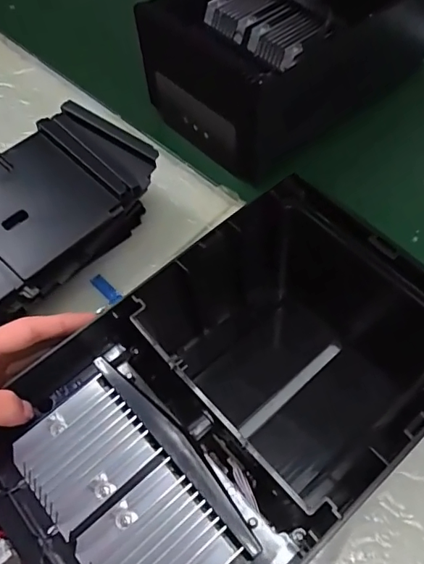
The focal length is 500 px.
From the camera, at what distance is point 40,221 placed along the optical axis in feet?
1.518

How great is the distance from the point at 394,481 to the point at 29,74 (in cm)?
65.6

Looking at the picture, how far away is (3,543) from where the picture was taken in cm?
31.7

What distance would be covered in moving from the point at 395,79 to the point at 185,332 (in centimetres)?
41.3

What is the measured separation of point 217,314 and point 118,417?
147 millimetres

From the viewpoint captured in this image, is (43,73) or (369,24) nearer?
(369,24)

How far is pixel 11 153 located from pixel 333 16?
35.5 cm

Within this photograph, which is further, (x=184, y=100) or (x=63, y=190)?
(x=184, y=100)

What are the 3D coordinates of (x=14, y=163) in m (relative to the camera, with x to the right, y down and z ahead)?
(-0.187, -0.113, 0.488)

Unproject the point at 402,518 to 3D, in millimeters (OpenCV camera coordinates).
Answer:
(146, 181, 372)

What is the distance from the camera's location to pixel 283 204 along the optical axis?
36.6cm

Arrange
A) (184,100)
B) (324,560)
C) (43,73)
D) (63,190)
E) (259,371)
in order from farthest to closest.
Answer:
1. (43,73)
2. (184,100)
3. (259,371)
4. (63,190)
5. (324,560)

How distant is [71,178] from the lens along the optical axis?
481 mm

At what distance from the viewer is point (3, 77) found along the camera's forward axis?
69.9cm

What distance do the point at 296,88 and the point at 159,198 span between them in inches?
7.31

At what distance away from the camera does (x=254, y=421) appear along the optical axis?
420 millimetres

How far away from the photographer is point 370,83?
1.897ft

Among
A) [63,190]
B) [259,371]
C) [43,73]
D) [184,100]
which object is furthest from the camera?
[43,73]

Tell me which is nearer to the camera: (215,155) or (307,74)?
(307,74)

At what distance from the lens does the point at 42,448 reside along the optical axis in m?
0.311

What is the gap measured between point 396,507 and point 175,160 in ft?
1.379

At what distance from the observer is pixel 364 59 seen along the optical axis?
0.548 m

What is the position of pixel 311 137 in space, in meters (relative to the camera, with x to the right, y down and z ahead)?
(0.118, -0.172, 0.591)
